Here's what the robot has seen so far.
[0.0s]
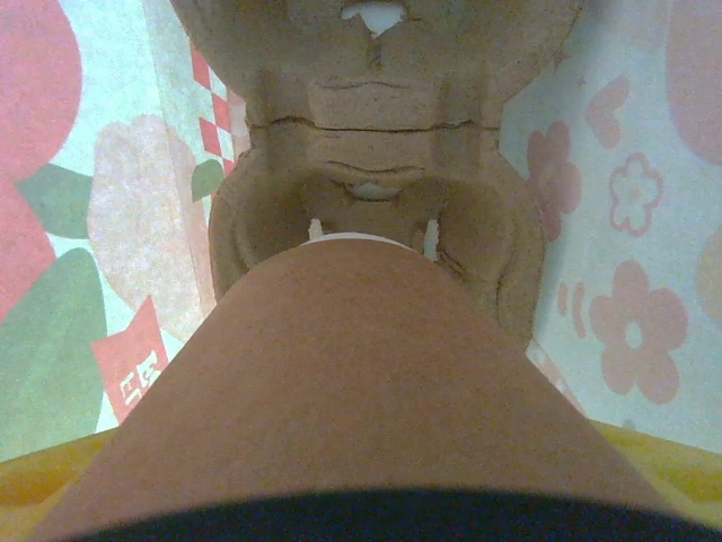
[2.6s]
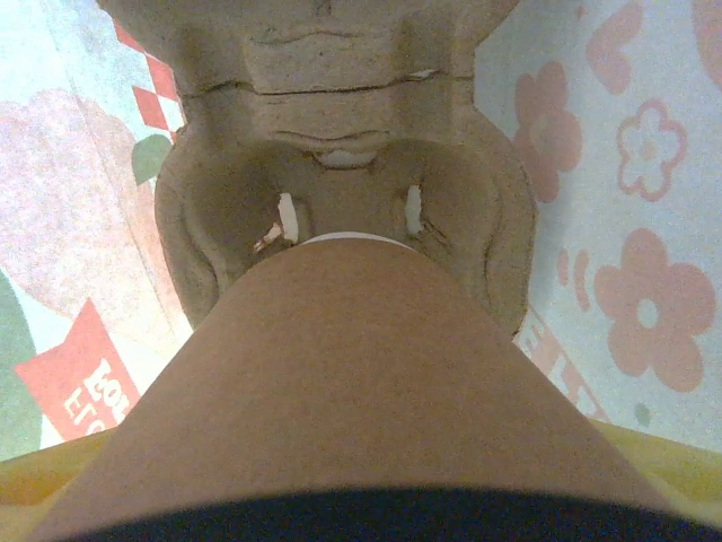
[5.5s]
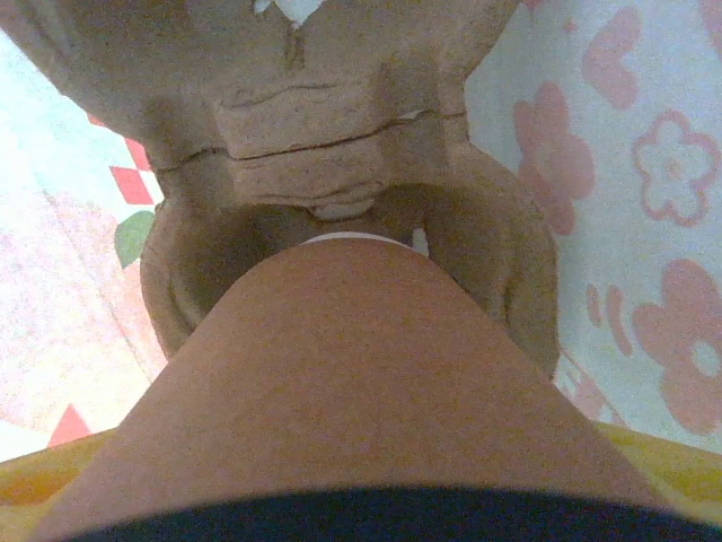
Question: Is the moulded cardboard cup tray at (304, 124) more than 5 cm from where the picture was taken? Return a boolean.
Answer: True

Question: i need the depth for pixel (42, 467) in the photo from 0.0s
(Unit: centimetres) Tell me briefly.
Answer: I'd say 7.1 cm.

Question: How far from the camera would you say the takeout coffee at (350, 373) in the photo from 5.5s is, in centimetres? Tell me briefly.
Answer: Around 6.1 cm.

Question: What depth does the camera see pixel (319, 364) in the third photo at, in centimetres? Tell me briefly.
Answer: Close to 6.4 cm.

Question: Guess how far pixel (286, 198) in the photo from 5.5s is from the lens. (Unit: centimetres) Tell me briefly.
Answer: Pixel (286, 198) in the photo from 5.5s sits about 11.4 cm away.

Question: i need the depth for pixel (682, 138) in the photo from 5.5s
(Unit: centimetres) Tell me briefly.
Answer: Its depth is about 14.9 cm.

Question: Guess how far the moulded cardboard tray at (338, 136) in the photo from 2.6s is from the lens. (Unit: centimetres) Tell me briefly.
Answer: Depth: 11.3 cm.

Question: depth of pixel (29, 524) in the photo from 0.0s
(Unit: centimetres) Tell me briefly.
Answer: Its depth is about 5.5 cm.

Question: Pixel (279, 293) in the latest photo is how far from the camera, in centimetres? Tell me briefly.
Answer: 8.4 cm.

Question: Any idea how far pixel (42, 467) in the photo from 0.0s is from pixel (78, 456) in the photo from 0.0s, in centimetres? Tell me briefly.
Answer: Roughly 0.5 cm.

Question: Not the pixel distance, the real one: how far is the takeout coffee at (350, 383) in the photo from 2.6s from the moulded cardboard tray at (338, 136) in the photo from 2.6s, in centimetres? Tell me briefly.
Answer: Estimated: 7.2 cm.

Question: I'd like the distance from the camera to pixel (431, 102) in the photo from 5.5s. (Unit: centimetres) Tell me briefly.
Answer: The camera is 10.9 cm from pixel (431, 102) in the photo from 5.5s.

